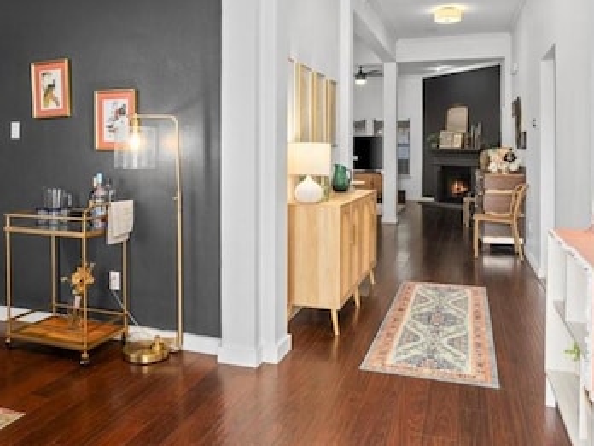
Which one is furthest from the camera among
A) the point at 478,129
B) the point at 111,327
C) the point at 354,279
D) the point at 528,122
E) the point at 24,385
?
the point at 478,129

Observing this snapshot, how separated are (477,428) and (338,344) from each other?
123 centimetres

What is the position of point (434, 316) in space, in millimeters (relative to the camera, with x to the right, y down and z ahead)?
(1012, 686, 4457)

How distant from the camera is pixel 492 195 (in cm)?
709

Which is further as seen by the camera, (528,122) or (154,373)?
(528,122)

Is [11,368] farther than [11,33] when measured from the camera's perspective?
No

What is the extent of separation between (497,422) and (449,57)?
7.79m

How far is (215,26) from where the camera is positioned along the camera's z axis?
132 inches

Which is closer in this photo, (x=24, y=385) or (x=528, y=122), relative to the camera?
(x=24, y=385)

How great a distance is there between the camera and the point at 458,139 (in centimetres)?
1216

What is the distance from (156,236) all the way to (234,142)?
33.6 inches

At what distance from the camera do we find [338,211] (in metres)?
3.91

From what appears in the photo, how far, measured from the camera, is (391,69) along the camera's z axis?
31.7 feet

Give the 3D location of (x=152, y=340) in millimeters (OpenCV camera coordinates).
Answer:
(-922, 740, 3627)

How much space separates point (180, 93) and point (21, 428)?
6.70 feet

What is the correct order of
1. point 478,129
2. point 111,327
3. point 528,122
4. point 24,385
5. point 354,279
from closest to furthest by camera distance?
point 24,385 < point 111,327 < point 354,279 < point 528,122 < point 478,129

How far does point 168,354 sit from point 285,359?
0.72m

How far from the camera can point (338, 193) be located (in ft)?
15.6

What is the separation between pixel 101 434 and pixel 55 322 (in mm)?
1380

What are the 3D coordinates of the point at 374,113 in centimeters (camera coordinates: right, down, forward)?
(181, -261, 1350)

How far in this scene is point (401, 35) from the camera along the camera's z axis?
364 inches

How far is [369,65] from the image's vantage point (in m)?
11.4

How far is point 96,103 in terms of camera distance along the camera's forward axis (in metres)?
3.67
